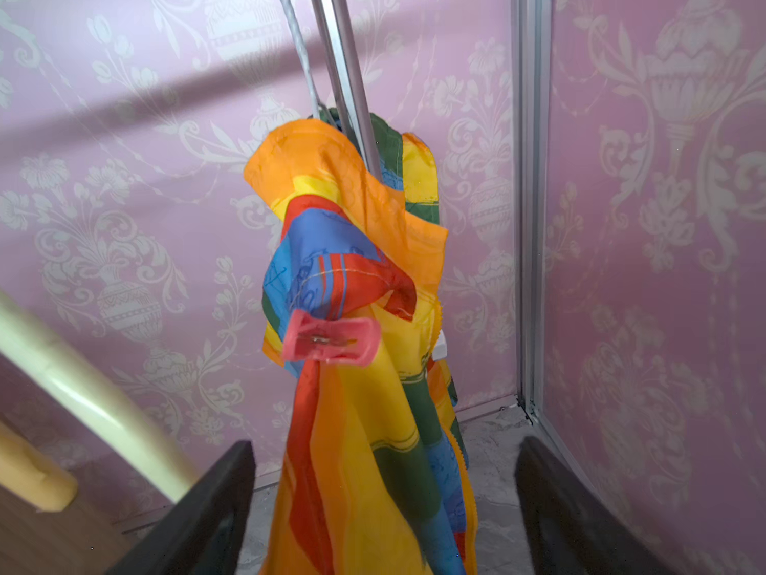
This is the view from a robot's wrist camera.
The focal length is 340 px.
tool tip to the rainbow jacket near (366, 466): 50 mm
